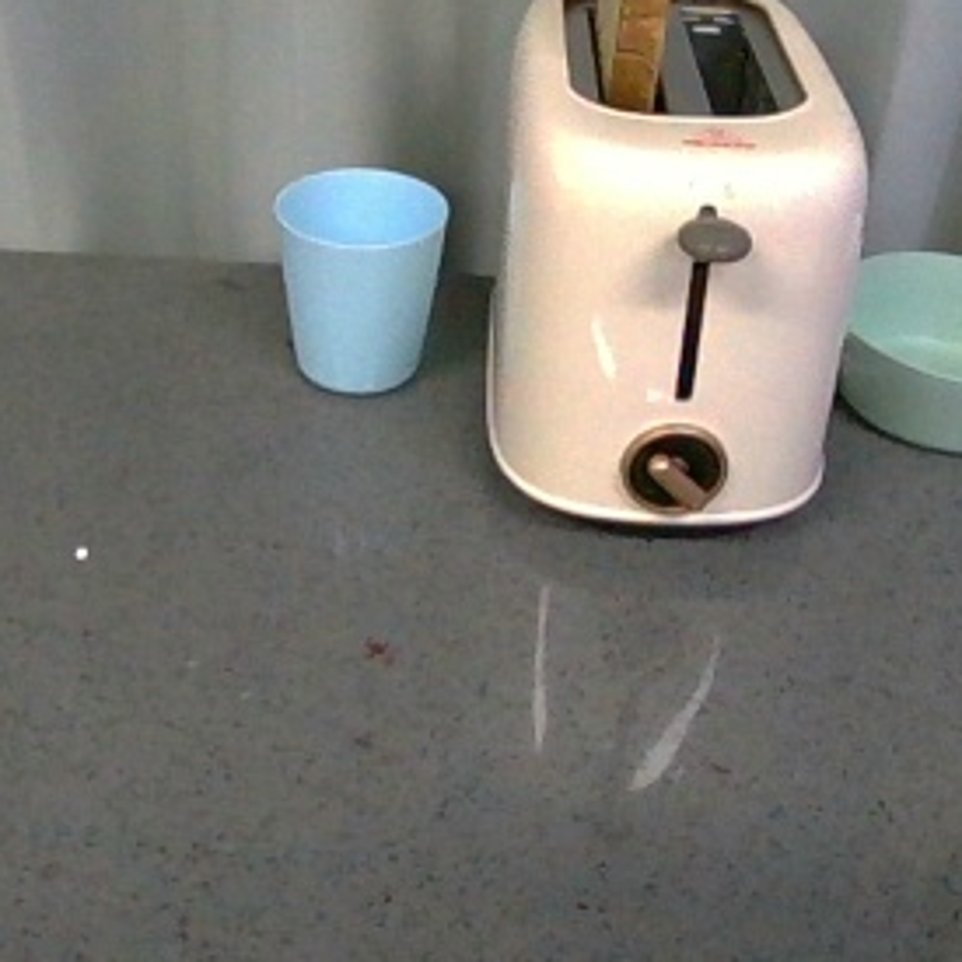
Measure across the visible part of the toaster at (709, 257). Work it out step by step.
Physical size ≈ 12.7 cm
Endpoints: (505, 239), (853, 270)
Apparent size = √((853 − 505)² + (270 − 239)²) = 349 px
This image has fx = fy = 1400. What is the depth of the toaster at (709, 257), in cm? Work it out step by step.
Distance = focal length × physical size ÷ apparent size = 1400 × 12.7 ÷ 349 = 50.9 cm
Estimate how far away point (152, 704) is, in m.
0.48
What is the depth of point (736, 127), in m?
0.50
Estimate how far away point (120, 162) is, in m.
0.75
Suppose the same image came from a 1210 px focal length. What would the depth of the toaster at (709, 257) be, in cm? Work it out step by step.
Distance = focal length × physical size ÷ apparent size = 1210 × 12.7 ÷ 349 = 44.0 cm
